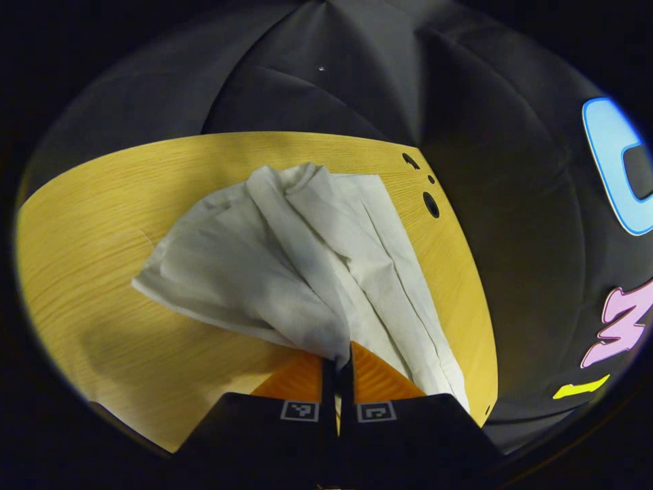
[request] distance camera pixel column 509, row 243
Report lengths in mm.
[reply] 356
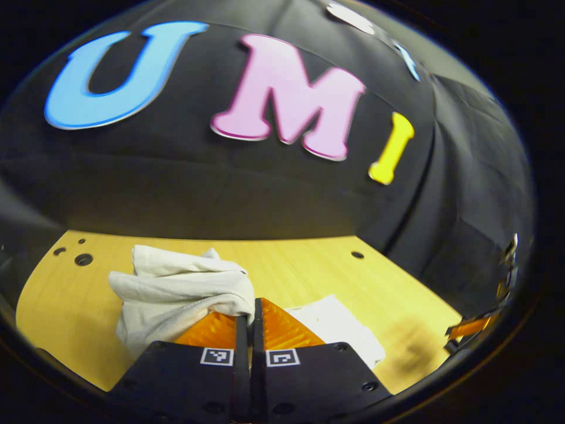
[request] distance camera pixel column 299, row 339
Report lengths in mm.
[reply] 76
